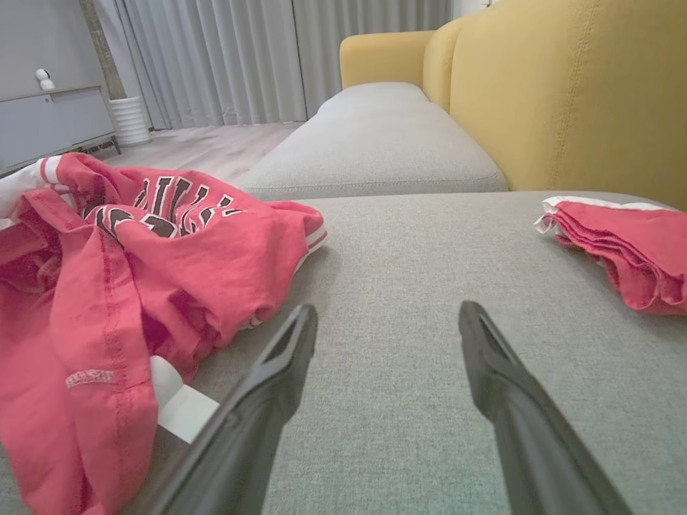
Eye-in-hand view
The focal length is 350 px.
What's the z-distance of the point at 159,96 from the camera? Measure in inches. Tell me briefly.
154 inches, roughly.
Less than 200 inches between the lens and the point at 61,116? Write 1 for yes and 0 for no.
1
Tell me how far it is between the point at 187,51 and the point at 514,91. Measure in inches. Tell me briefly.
Around 153 inches, point to point.
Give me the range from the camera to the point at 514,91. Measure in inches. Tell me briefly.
It's about 28 inches away.
